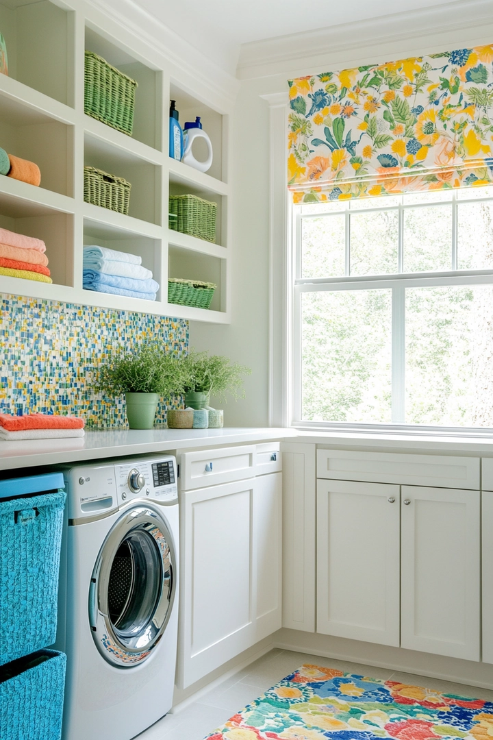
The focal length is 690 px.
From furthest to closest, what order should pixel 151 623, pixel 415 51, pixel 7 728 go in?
1. pixel 415 51
2. pixel 151 623
3. pixel 7 728

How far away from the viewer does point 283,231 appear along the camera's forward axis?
353cm

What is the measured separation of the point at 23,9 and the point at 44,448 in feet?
5.74

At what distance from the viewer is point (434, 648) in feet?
9.08

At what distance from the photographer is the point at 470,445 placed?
2725 millimetres

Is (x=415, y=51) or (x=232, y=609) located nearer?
(x=232, y=609)

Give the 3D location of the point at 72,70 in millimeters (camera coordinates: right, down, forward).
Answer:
(-635, -1092, 2525)

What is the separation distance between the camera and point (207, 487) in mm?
2570

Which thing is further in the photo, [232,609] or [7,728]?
[232,609]

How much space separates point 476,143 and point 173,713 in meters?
2.62

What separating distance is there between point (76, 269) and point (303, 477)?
134 cm

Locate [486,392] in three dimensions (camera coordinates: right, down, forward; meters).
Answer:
(1.10, 0.10, 3.17)

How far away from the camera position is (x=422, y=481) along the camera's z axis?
283cm

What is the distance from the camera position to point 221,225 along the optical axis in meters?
3.62

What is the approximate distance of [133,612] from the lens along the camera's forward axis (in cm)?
224

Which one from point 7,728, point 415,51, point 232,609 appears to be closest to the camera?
point 7,728

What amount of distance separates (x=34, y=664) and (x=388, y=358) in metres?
2.16

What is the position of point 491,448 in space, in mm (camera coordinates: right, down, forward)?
(951, 304, 2684)

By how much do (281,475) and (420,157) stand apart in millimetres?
1575

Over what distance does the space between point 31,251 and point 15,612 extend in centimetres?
120

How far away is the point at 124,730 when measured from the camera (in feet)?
6.96

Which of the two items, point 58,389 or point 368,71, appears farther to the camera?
point 368,71

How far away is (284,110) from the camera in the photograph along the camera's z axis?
11.5ft
